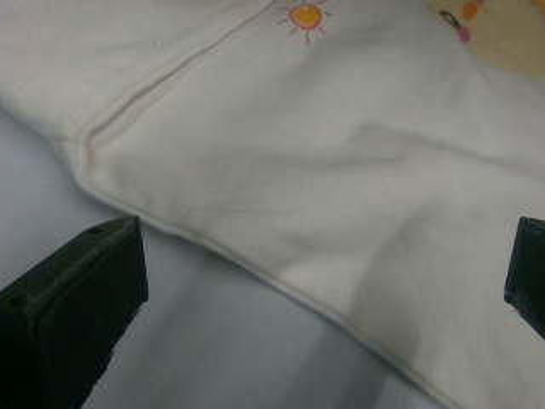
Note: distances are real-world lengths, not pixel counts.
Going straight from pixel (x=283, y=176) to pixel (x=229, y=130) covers 0.027 m.
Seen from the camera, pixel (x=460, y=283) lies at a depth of 0.127 m.
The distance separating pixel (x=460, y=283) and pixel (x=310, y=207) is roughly 0.060 m.
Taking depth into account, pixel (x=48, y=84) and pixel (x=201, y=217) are 0.069 m apart.
